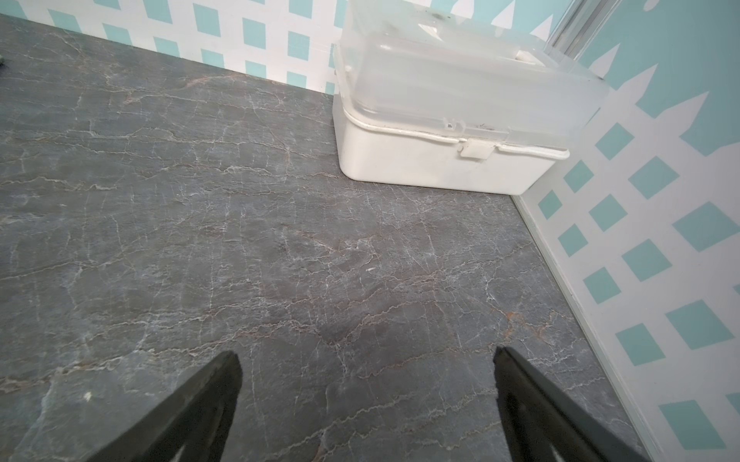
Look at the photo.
Say the depth of point [313, 310].
a) 186 millimeters b) 129 millimeters
a
Who's farther from the camera here, point [143, 324] or point [114, 92]?
a) point [114, 92] b) point [143, 324]
a
how far point [143, 324] from point [313, 310]
a) 185 millimeters b) 101 millimeters c) 614 millimeters d) 337 millimeters
b
how far away is point [109, 313] from the camera in this shot
a) 105 millimeters b) 155 millimeters c) 72 millimeters
b
Which is closer to the camera if you compare point [620, 66] and point [370, 331]?
a) point [620, 66] b) point [370, 331]
b
Has point [405, 88] got more than 400 millimeters of space between it and the camera?
a) No b) Yes
a
